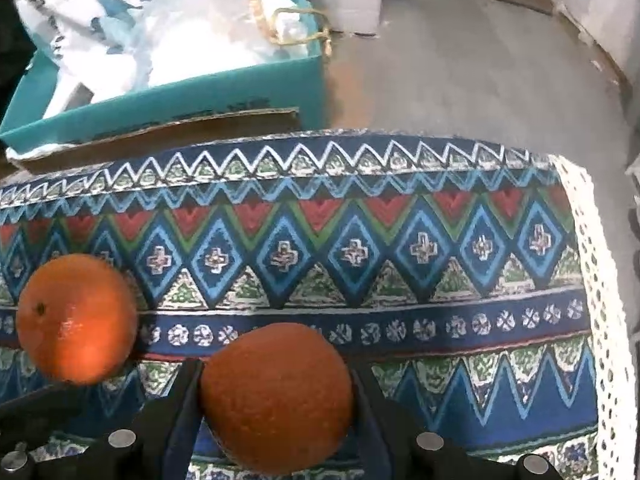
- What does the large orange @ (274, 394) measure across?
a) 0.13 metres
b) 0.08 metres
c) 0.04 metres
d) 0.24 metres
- c)
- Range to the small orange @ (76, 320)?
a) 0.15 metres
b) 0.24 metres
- a)
